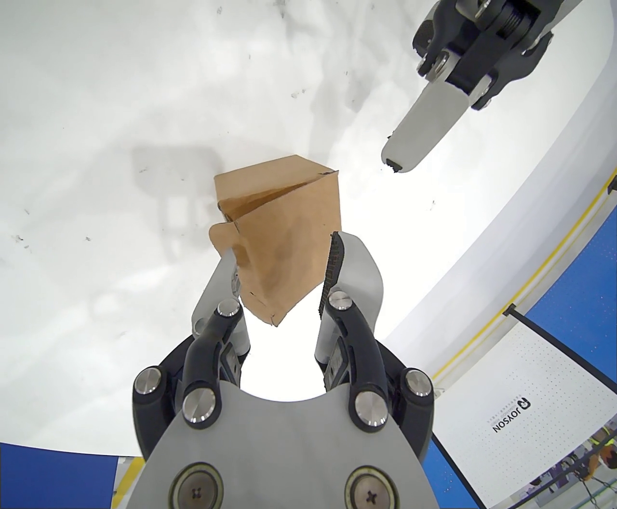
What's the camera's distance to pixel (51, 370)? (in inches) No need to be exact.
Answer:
10in
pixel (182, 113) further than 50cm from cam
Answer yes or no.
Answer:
no
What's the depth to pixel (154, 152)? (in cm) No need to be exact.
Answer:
19cm
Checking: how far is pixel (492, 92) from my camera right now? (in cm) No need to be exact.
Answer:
9cm
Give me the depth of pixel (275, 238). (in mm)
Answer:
147mm
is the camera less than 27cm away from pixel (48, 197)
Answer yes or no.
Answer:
yes
